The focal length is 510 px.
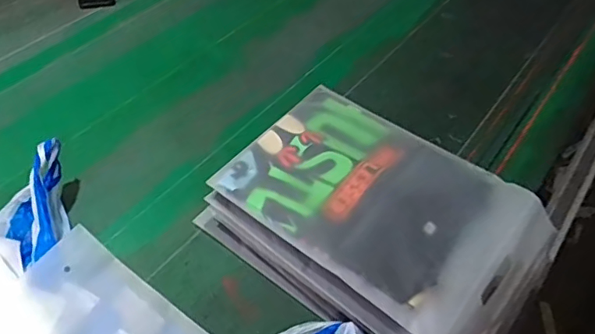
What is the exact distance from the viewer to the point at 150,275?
681 mm

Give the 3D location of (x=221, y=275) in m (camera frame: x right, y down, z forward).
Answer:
(-0.104, 0.145, 0.690)

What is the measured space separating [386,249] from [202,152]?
0.350 meters

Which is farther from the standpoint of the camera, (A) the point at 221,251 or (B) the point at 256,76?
(B) the point at 256,76

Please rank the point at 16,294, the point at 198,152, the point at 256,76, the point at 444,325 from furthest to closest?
1. the point at 256,76
2. the point at 198,152
3. the point at 16,294
4. the point at 444,325

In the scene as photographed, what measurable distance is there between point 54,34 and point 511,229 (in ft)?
2.911

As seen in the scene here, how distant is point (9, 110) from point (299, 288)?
58.4 cm

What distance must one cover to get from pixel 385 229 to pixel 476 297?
0.373 feet

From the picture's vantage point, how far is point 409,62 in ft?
3.160

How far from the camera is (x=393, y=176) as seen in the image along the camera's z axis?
65.0 centimetres

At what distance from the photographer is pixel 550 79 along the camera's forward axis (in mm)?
980

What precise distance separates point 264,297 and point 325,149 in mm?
206

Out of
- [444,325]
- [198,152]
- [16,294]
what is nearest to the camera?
[444,325]

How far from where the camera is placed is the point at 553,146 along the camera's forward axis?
95.2 cm

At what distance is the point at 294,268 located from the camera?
633mm

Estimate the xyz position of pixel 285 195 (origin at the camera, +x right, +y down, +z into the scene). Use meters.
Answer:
(-0.018, 0.034, 0.637)

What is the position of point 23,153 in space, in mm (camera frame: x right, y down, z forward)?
(-441, -21, 776)

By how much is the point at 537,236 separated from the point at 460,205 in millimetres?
105

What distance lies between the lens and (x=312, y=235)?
24.01 inches

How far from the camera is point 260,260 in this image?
68.3 centimetres

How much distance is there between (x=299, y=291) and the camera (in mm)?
659

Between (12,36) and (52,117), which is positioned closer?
(52,117)

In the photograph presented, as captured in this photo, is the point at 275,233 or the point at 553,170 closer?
the point at 275,233
